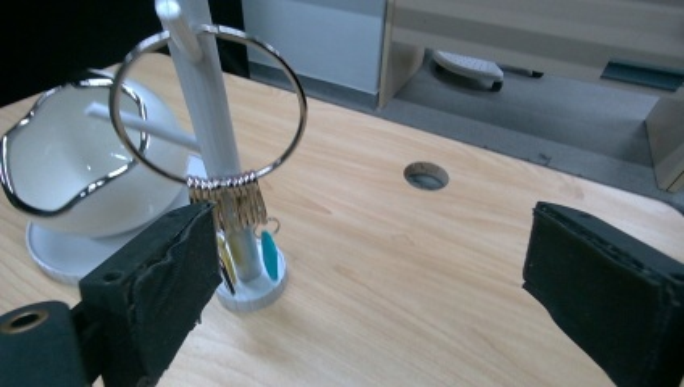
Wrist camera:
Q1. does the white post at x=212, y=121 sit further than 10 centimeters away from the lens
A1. yes

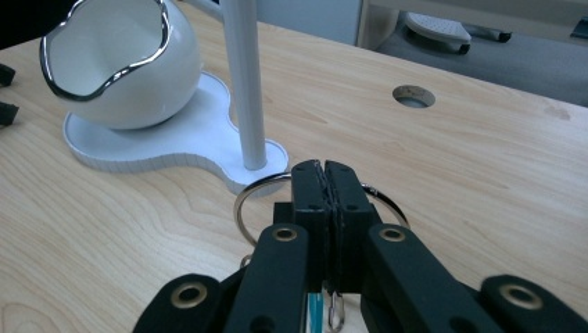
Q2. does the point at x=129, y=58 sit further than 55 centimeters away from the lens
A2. no

